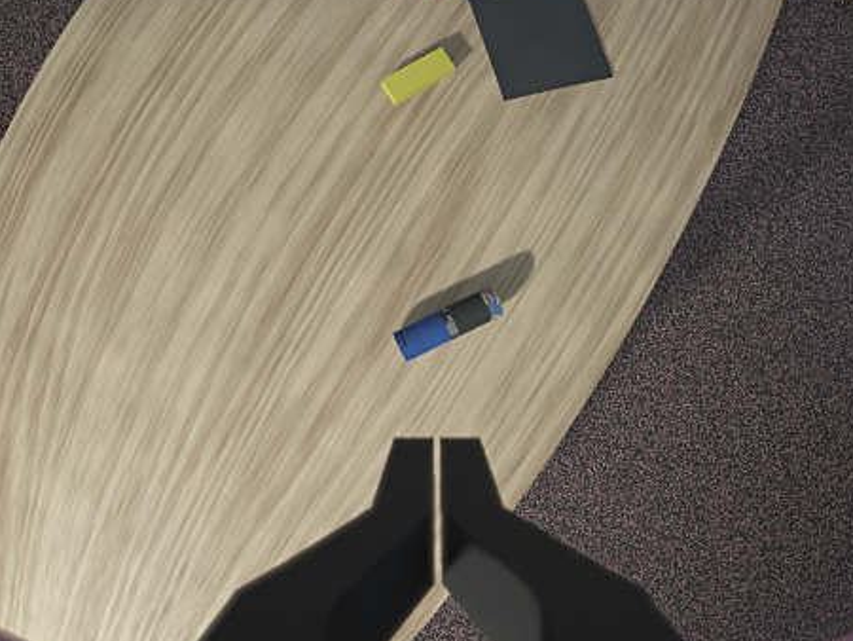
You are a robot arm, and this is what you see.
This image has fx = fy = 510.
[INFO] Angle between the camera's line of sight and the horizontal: 82 deg
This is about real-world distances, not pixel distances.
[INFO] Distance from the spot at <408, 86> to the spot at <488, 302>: 150 millimeters
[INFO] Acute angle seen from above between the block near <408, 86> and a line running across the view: 33 deg
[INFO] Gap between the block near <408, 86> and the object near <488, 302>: 135 millimeters
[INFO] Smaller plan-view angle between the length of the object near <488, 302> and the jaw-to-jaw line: 25 deg
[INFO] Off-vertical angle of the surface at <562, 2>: 90 deg
